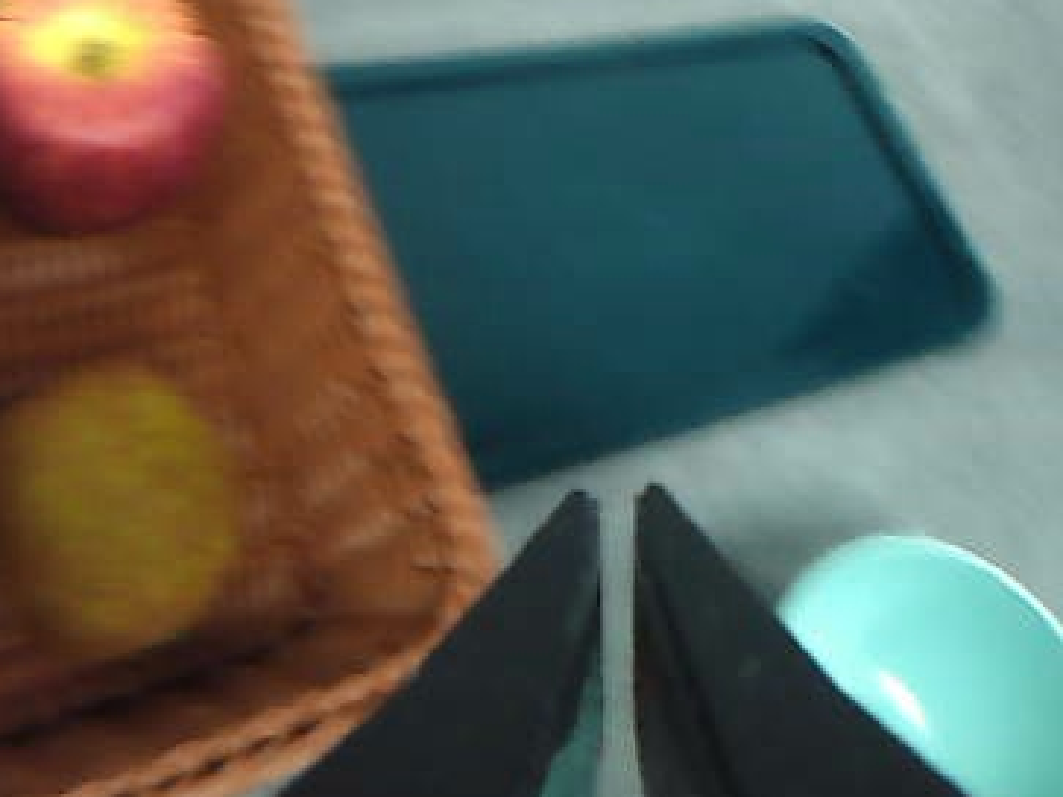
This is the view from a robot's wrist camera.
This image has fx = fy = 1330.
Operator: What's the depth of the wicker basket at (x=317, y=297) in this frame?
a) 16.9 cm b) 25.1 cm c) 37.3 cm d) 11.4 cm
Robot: c)
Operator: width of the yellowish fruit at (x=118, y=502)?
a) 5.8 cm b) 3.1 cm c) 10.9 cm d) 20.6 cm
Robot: a)
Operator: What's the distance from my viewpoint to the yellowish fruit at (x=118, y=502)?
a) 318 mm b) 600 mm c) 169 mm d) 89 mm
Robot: a)
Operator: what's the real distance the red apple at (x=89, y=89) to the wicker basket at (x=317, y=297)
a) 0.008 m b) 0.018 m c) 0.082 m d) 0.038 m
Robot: c)
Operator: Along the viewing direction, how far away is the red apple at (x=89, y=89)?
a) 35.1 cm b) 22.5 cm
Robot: a)
